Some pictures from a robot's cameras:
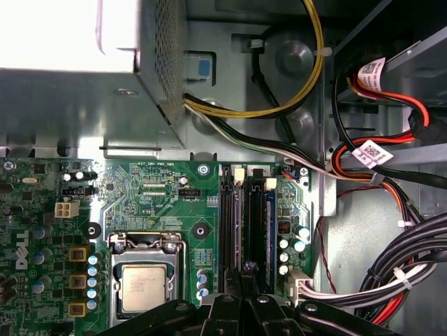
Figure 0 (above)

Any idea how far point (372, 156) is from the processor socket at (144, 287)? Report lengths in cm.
about 16.3 centimeters
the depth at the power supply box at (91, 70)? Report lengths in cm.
about 5.6 centimeters
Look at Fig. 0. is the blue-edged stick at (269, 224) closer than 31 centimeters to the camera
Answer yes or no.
yes
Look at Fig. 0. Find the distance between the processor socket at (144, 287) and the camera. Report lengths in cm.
about 18.8 centimeters
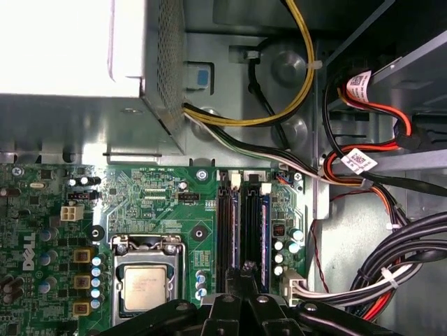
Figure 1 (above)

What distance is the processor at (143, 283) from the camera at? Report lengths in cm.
about 19.7 centimeters
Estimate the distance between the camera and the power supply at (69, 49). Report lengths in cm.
about 6.5 centimeters
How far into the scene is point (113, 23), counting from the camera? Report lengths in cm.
about 6.6 centimeters
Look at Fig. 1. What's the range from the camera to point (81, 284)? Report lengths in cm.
about 19.3 centimeters
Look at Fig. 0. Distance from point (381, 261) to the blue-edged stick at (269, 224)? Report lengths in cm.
about 6.9 centimeters
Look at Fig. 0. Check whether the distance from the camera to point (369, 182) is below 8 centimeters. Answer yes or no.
no
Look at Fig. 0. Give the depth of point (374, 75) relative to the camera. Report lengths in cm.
about 14.8 centimeters
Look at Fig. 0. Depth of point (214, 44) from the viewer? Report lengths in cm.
about 21.3 centimeters
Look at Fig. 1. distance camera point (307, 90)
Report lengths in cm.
about 17.4 centimeters
